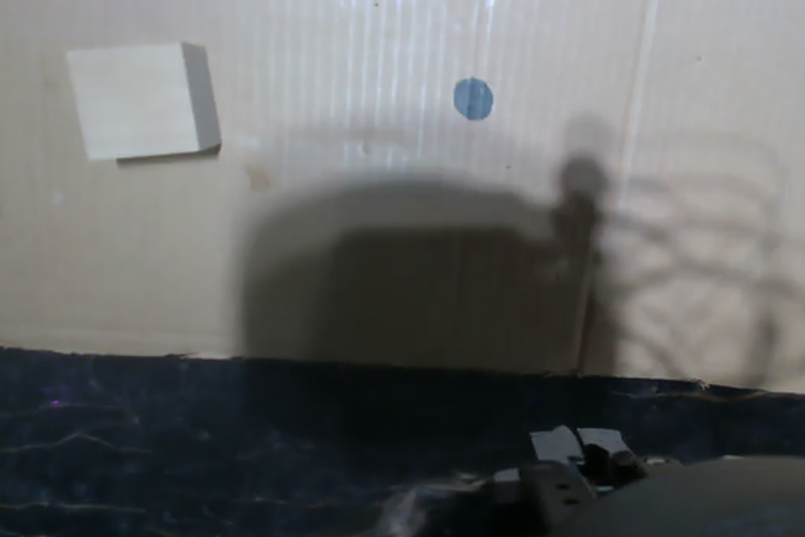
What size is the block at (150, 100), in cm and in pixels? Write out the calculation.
Physical size ≈ 6.1 cm
Opposite edges: (77, 106), (212, 95)
Apparent size = √((212 - 77)² + (106 - 95)²) = 135 px
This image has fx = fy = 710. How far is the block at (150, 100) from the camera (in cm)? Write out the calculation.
Distance from the camera = focal length · physical size / apparent size = 710 · 6.1 / 135 = 32.1 cm
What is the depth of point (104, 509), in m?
0.43
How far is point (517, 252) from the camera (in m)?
0.41
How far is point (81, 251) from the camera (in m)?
0.39
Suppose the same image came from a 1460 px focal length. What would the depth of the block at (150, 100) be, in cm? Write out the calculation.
Distance from the camera = focal length · physical size / apparent size = 1460 · 6.1 / 135 = 66.0 cm
